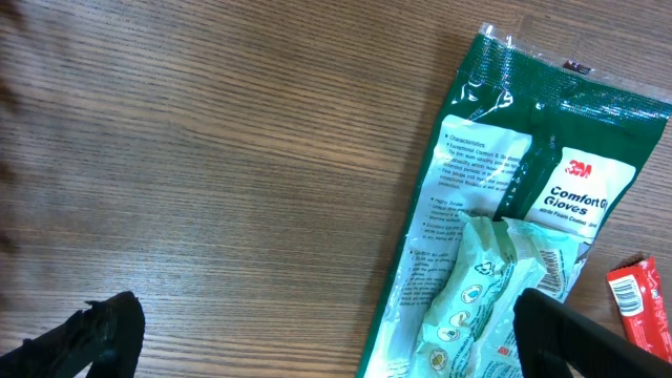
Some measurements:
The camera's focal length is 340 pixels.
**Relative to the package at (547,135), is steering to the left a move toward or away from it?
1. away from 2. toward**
1

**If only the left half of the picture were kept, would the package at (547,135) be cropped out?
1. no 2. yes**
2

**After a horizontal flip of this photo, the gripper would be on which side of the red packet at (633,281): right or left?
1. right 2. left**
1

